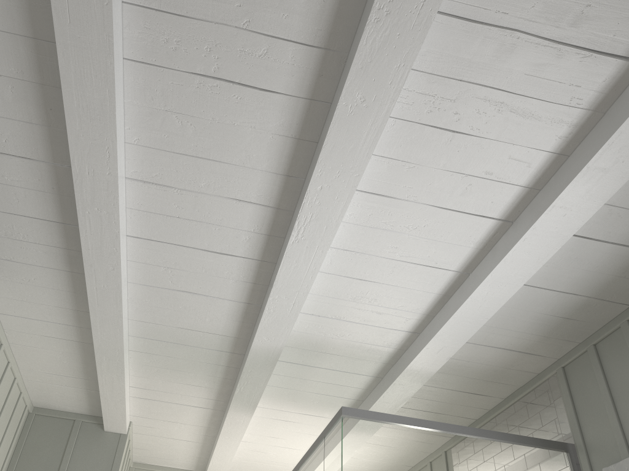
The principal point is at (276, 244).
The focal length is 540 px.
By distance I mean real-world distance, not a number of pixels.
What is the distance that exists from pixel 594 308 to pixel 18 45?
263 centimetres

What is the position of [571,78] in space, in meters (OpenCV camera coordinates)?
(0.90, -0.50, 1.65)

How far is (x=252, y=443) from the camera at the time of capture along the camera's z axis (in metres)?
4.37

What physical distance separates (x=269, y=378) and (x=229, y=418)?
73cm

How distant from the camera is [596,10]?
4.89ft

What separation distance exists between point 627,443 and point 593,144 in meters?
1.47

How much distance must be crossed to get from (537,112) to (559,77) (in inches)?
5.1

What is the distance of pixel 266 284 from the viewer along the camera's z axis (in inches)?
103

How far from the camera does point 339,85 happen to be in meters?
1.71

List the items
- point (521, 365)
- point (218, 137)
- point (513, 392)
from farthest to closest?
point (513, 392)
point (521, 365)
point (218, 137)

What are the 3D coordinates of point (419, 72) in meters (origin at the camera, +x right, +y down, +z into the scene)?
(0.44, -0.53, 1.67)

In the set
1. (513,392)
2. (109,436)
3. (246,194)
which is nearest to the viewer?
(246,194)

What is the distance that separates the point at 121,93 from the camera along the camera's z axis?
5.91 ft

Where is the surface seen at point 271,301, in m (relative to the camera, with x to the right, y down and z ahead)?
(-0.03, 0.27, 2.56)

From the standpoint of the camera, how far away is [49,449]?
13.0 ft

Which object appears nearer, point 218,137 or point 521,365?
point 218,137

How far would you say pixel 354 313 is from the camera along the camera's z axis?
2.75 meters

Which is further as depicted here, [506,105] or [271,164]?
[271,164]

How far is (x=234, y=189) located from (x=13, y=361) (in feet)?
7.37

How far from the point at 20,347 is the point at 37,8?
2368mm

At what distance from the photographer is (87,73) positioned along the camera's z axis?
5.45ft

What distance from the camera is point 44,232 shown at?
2.44 metres

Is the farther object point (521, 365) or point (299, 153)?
point (521, 365)
